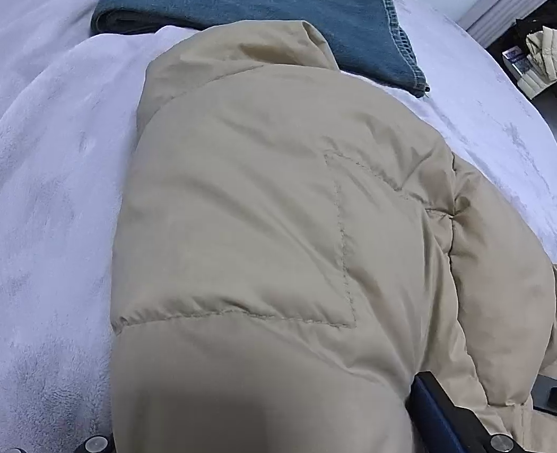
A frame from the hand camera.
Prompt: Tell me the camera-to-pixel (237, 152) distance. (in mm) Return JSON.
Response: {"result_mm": 100}

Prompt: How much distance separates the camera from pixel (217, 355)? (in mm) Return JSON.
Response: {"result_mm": 69}

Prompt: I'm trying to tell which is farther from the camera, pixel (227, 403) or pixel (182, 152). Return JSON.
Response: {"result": "pixel (182, 152)"}

